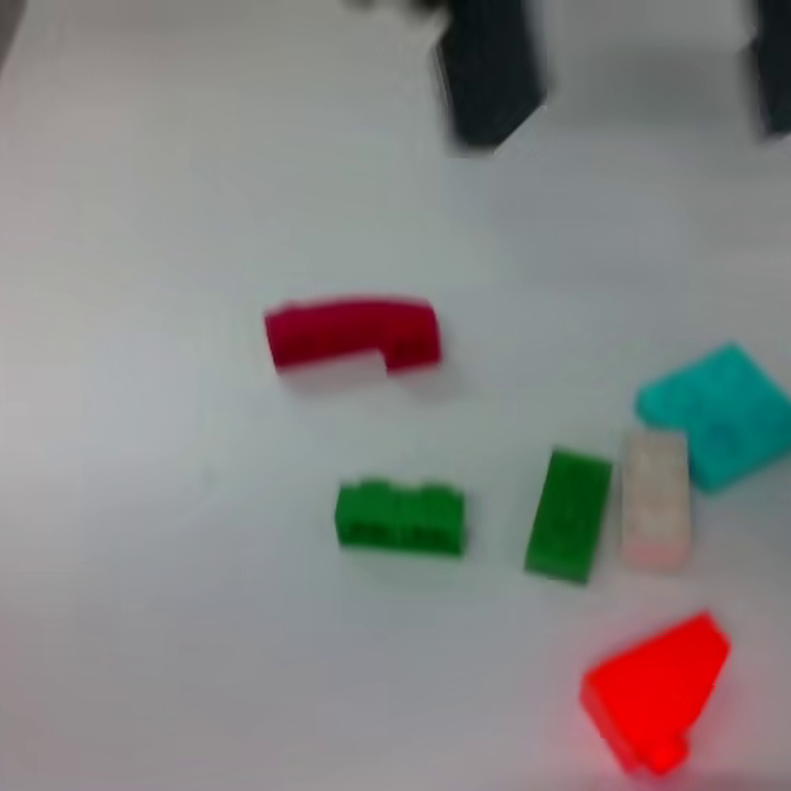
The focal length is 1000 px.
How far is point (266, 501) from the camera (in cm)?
26.1
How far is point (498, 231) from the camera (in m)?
0.311
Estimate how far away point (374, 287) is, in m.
0.301
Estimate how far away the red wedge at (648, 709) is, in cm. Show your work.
Real size: about 2.8 cm
Opposite edges: (601, 733), (719, 674)
Size in pixels = sqrt((719 - 601)^2 + (733 - 674)^2) = 132 px
Depth = focal length * real size / size in pixels = 1000 * 2.8 / 132 = 21.2 cm
